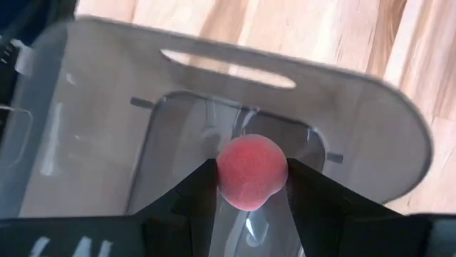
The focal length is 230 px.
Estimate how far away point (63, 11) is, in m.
0.182
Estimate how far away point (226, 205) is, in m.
0.151
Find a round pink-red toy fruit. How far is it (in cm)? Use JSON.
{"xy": [251, 170], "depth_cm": 9.8}
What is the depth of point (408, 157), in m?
0.068
